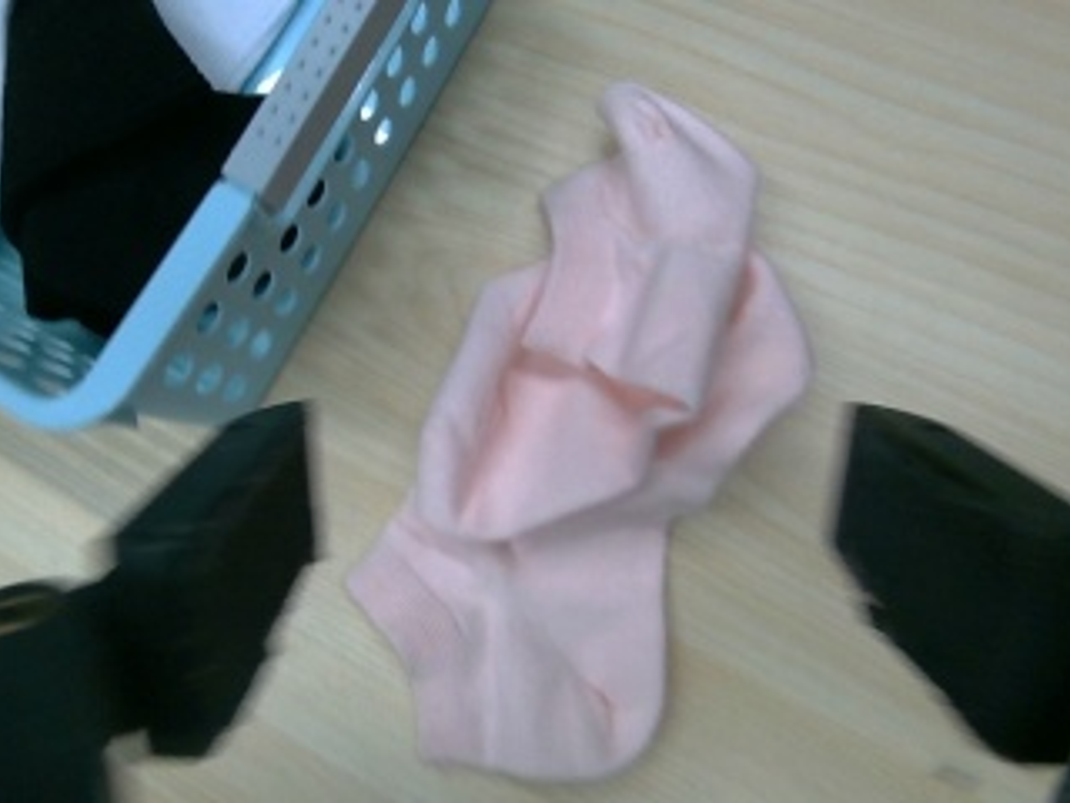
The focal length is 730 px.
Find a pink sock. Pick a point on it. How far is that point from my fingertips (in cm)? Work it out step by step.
Where the fingertips would meet: at (567, 443), depth ≈ 11.2 cm
Pink sock: at (593, 486), depth ≈ 21.7 cm
Forward = object depth - fingertip depth = 21.7 - 11.2 = 10.5 cm
Right of the fingertips ≈ 1.6 cm
Down from the fingertips ≈ 1.9 cm
Straight-line distance = √(forward² + right² + down²) = √(10.5² + 1.6² + 1.9²) = 10.8 cm
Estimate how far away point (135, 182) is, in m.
0.23
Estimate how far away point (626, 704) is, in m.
0.21
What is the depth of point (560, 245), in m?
0.23
